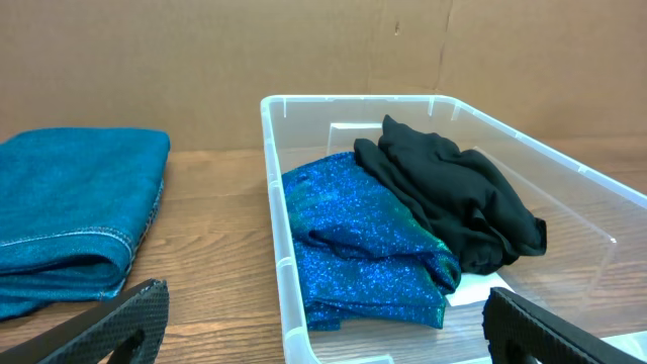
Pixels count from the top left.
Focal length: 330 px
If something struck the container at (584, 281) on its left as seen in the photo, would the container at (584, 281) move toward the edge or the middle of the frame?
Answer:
The edge
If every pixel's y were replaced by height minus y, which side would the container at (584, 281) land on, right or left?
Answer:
Right
